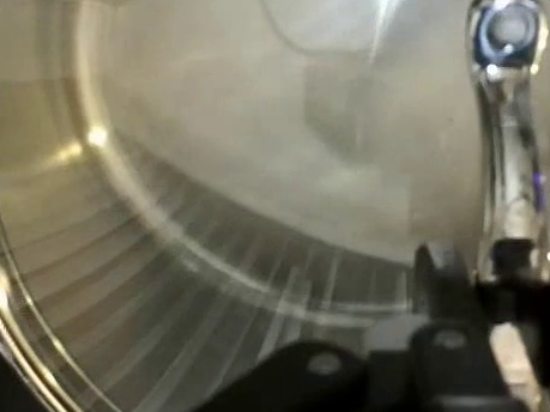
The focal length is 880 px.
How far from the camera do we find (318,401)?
11.2cm

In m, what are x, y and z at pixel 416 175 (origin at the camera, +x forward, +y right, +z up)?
(0.350, 0.057, 0.012)

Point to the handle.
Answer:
[512,138]

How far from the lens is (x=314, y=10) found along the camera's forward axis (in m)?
0.330

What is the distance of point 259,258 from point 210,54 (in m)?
0.082

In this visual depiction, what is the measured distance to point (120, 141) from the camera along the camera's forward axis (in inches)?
13.35

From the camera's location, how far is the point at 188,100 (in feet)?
1.126

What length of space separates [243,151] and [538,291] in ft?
0.692

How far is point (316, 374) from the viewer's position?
0.117 metres

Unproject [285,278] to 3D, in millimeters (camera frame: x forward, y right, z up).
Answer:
(353, 5, -29)

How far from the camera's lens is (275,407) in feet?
0.362

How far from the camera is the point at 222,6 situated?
0.331 meters

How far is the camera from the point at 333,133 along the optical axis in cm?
34.8
